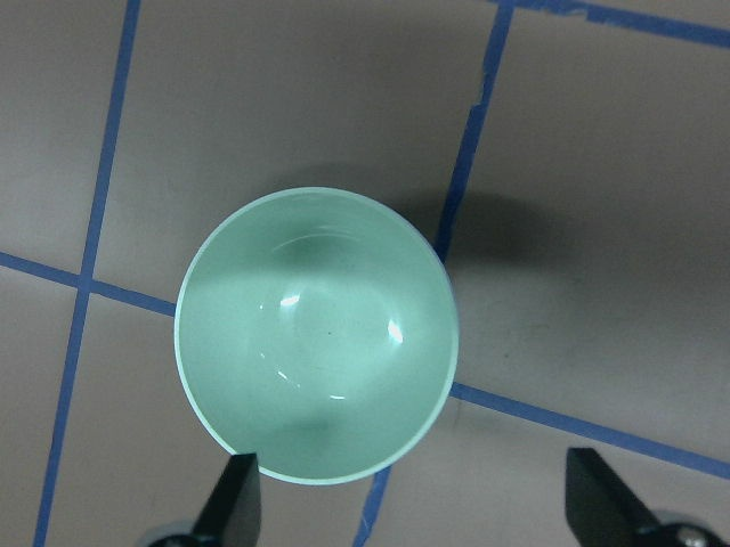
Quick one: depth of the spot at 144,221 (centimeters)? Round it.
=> 37
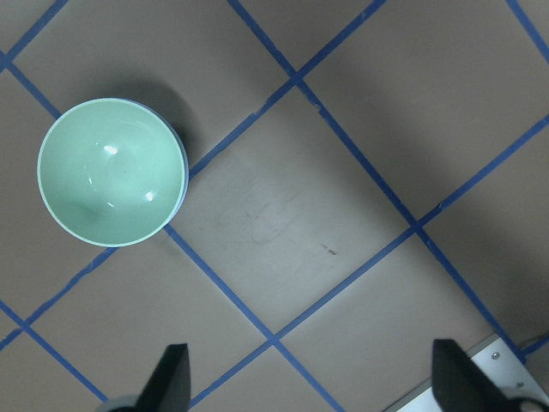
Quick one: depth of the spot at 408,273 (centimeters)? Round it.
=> 52
